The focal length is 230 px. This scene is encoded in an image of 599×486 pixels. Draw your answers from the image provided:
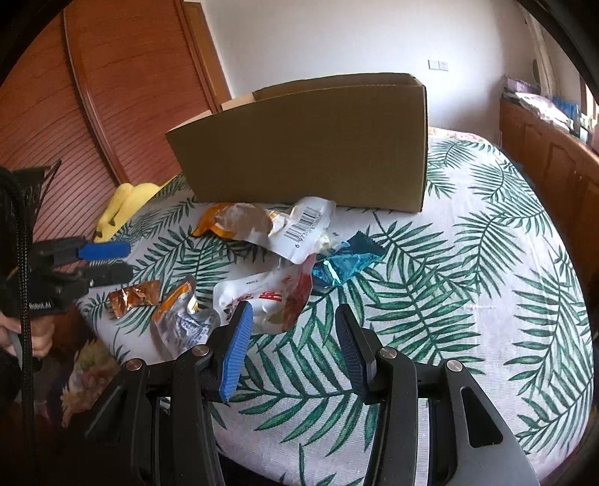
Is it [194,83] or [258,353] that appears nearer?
[258,353]

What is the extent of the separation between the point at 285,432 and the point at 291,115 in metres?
0.233

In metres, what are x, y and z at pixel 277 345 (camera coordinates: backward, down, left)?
(-0.144, 0.065, 0.011)

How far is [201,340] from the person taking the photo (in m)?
0.147

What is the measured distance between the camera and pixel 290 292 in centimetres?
15.9

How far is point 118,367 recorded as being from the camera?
0.472 ft

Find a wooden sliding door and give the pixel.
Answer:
(94, 112)

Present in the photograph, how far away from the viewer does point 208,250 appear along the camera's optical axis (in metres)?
0.237

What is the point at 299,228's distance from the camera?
0.193m

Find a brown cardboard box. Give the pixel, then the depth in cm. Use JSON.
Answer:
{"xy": [318, 142], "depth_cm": 18.9}

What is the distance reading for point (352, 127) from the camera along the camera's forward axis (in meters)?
0.166

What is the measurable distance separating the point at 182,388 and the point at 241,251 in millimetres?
173

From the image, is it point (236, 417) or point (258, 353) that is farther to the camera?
point (258, 353)

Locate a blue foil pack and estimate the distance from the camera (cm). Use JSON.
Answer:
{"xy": [343, 265], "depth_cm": 16.2}

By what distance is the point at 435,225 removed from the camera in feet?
0.608

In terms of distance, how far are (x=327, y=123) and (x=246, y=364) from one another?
0.194 m

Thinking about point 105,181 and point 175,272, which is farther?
point 105,181

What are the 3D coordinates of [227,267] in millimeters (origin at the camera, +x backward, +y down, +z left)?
(-211, 18, 63)

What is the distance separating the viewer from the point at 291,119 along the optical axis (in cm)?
18.0

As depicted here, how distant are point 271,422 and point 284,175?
218 mm

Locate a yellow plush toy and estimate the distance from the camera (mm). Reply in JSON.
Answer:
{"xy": [127, 206], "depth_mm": 624}

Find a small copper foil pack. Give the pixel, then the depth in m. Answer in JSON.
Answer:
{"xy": [133, 297], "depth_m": 0.192}
